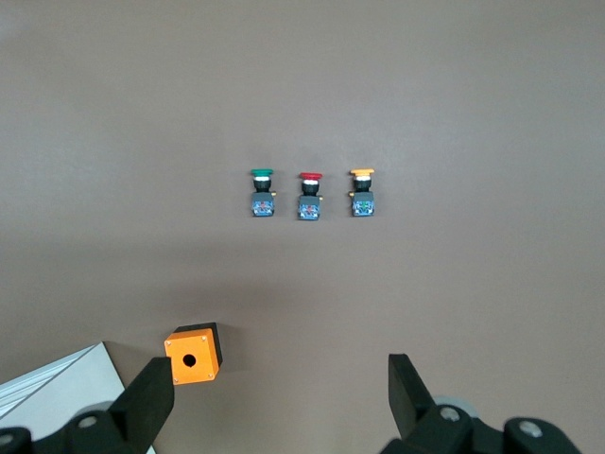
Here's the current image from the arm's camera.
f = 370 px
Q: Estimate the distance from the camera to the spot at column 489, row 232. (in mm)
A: 633 mm
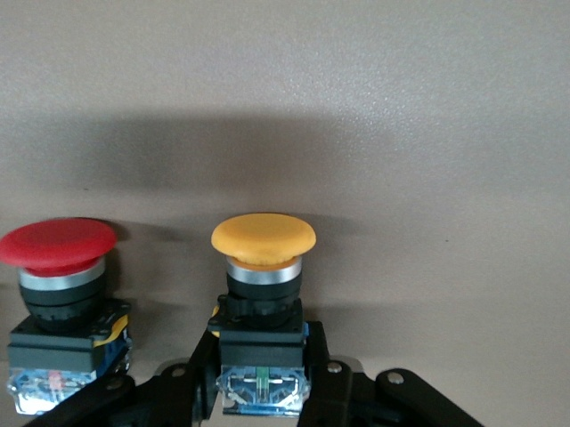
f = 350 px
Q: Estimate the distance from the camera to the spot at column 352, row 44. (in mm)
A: 133 mm
